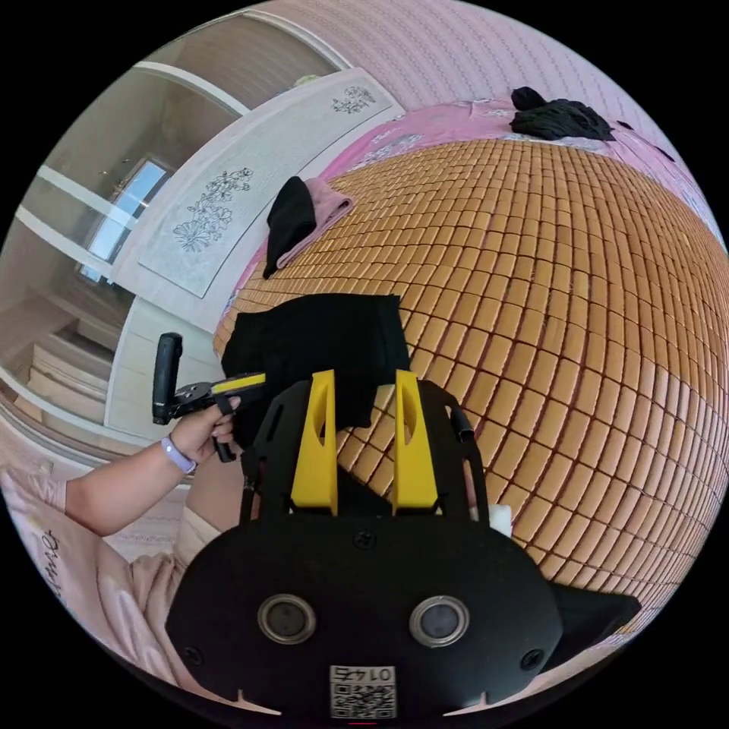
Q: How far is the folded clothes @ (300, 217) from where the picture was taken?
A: approximately 0.435 m
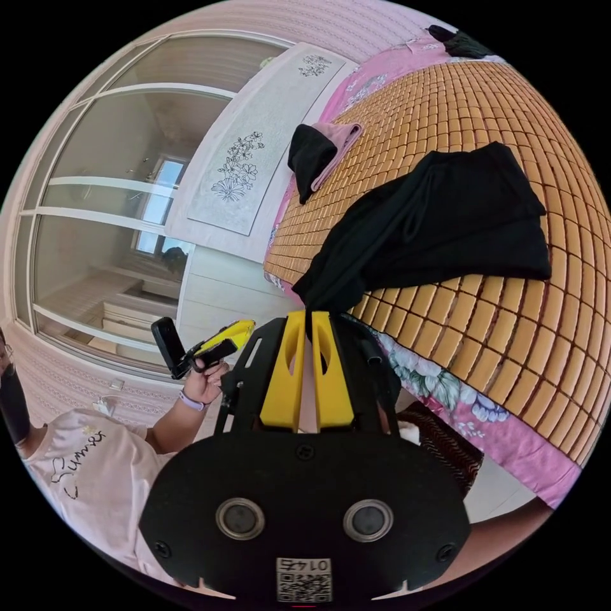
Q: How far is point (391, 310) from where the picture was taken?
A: approximately 0.207 m
